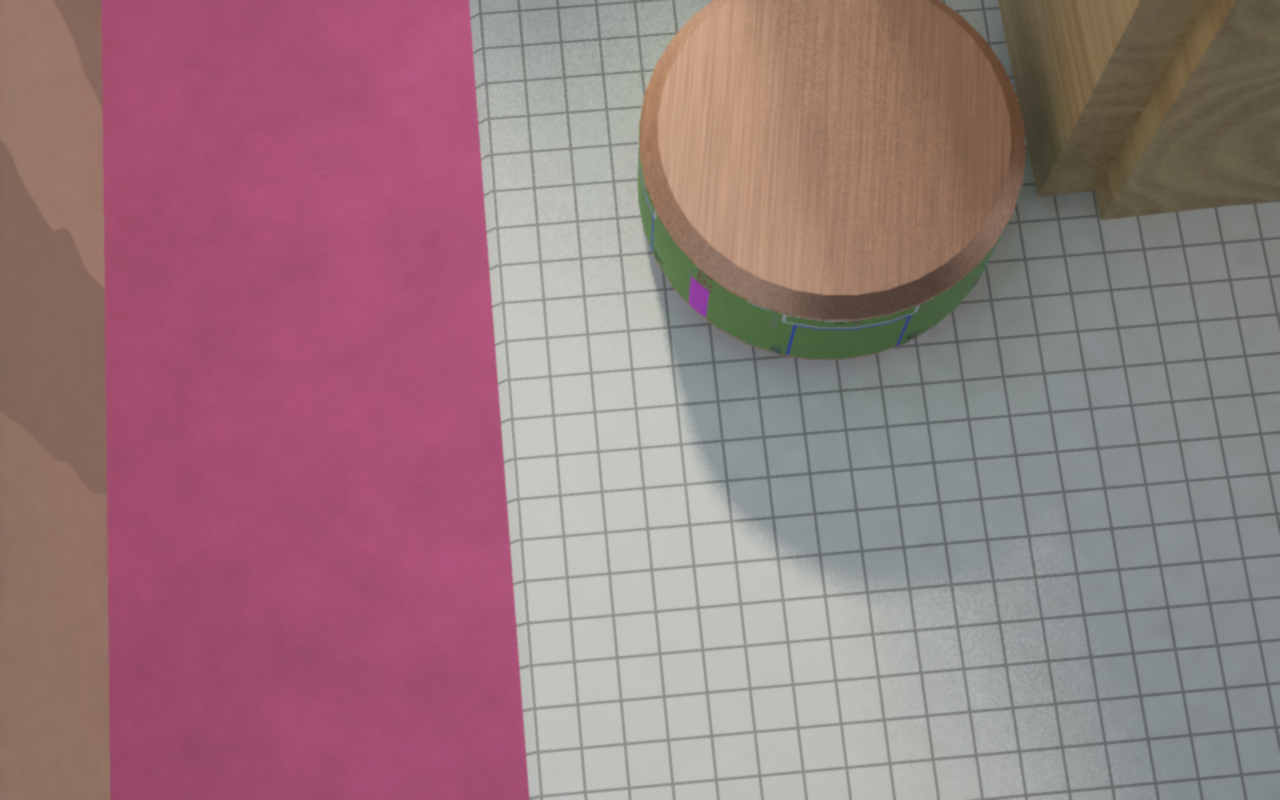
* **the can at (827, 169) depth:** 41.4 cm
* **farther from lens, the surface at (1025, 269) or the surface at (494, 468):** The surface at (494, 468)
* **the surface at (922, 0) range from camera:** 42.7 cm
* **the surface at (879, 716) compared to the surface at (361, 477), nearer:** The surface at (879, 716)
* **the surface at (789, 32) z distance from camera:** 42.4 cm
